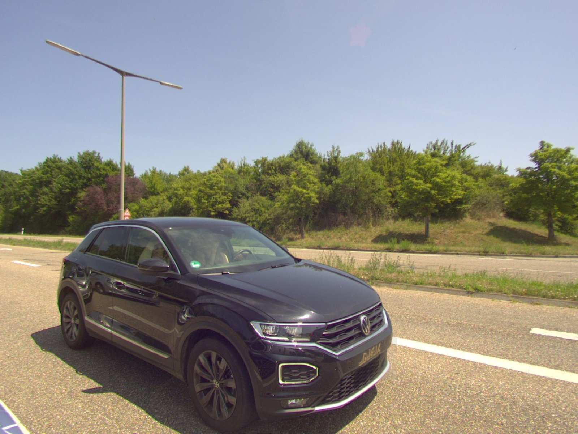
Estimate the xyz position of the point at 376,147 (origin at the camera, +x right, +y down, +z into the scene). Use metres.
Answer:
(8.15, -6.31, 34.21)

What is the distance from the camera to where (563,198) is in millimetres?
25259

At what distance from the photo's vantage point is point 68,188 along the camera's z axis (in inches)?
2095

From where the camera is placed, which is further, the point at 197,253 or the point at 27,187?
the point at 27,187

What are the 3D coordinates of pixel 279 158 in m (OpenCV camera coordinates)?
(-1.04, -5.97, 38.14)

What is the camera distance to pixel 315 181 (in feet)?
98.2

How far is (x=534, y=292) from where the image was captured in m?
6.90

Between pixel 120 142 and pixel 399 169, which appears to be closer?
pixel 120 142

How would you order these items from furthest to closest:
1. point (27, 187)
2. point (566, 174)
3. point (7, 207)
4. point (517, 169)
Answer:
point (7, 207), point (27, 187), point (517, 169), point (566, 174)

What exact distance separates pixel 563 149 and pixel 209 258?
29881 mm

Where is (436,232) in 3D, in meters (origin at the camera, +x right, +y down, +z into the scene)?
(11.11, 1.13, 27.99)

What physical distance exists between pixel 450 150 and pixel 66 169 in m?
58.5

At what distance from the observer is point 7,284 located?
8.60 metres

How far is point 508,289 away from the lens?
716 cm

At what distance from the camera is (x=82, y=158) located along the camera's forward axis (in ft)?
187

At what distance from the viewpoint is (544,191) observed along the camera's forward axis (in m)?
25.9

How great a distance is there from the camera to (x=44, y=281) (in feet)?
29.8

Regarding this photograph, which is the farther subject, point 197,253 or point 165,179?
point 165,179

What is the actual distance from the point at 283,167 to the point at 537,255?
79.2ft

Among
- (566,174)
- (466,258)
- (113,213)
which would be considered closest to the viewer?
(466,258)

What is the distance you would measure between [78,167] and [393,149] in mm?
46363

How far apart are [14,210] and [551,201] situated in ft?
254

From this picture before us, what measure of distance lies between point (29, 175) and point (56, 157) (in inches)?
391
